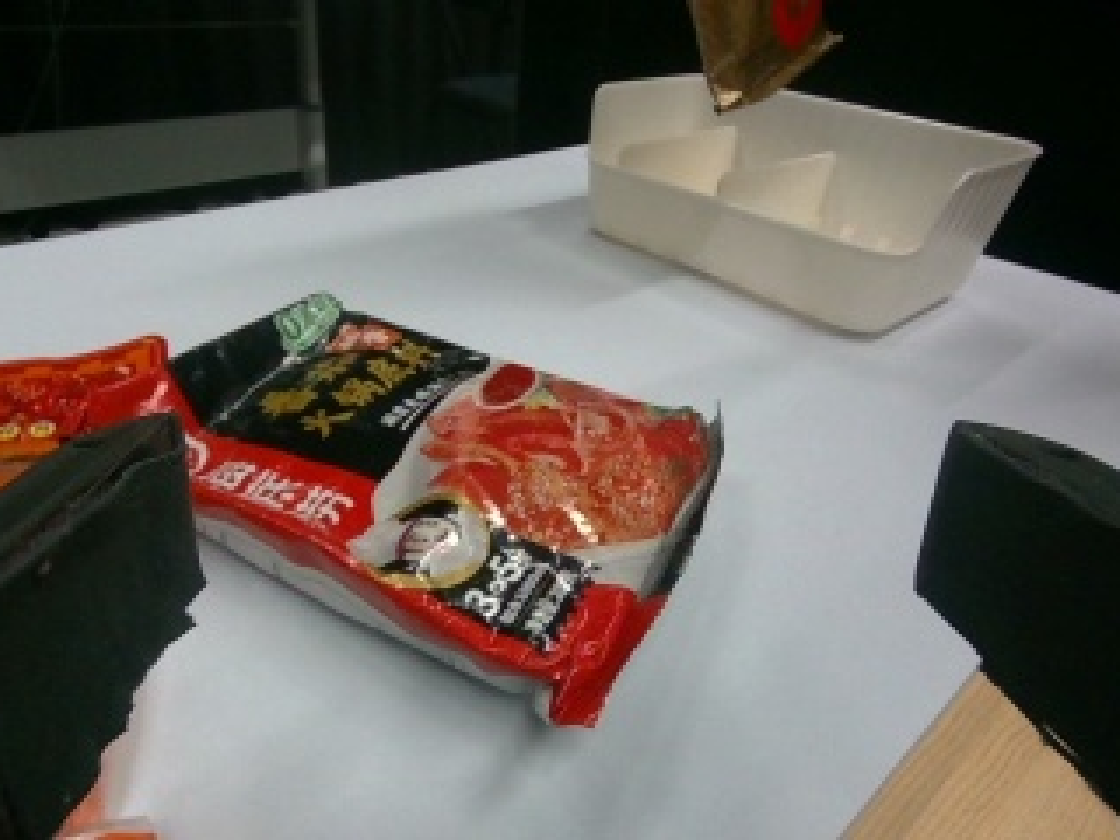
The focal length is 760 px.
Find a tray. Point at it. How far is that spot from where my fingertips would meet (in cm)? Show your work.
Where the fingertips would meet: at (555, 464), depth ≈ 11.2 cm
Tray: at (831, 264), depth ≈ 39.7 cm
Ahead = object depth − fingertip depth = 39.7 − 11.2 = 28.5 cm
Right of the fingertips ≈ 17.2 cm
Down from the fingertips ≈ -8.8 cm
Total distance = √(ahead² + right² + down²) = √(28.5² + 17.2² + (-8.8)²) = 34.4 cm
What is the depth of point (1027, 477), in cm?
7.5
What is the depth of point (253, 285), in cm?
42.2
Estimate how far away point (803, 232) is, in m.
0.40
